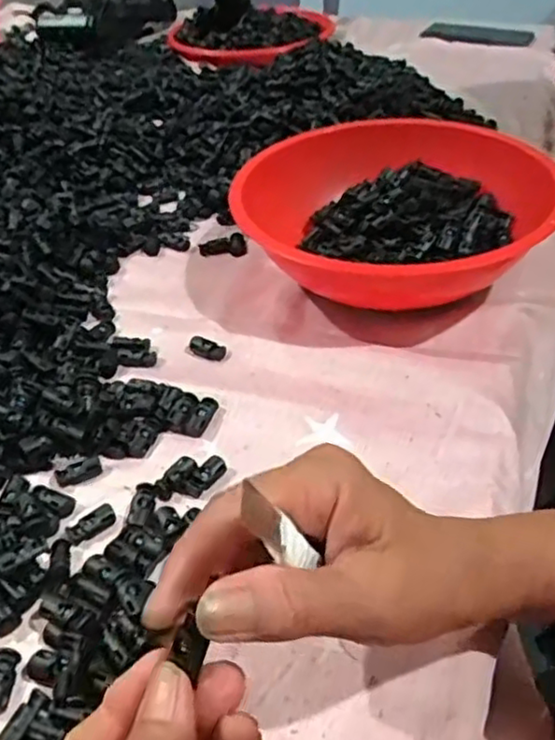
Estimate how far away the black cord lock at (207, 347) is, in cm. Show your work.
Edges: (189, 342), (225, 356)
Real size ≈ 2.9 cm
Size in pixels = √((225 - 189)² + (356 - 342)²) = 39 px
Focal length ≈ 680 px
Depth = focal length × real size / size in pixels = 680 × 2.9 / 39 = 50.6 cm
